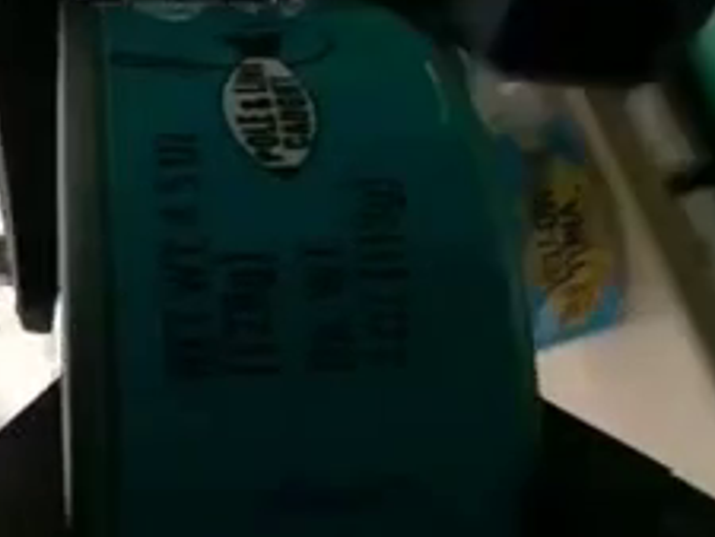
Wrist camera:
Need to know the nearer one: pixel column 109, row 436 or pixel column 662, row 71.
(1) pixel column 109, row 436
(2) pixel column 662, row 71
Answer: (1) pixel column 109, row 436
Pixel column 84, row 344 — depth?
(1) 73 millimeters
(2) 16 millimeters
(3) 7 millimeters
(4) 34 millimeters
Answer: (1) 73 millimeters
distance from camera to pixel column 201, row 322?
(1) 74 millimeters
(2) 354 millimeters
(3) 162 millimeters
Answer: (1) 74 millimeters
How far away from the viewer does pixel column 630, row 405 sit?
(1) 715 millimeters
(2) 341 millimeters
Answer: (2) 341 millimeters
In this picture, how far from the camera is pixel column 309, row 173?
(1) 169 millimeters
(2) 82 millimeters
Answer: (2) 82 millimeters
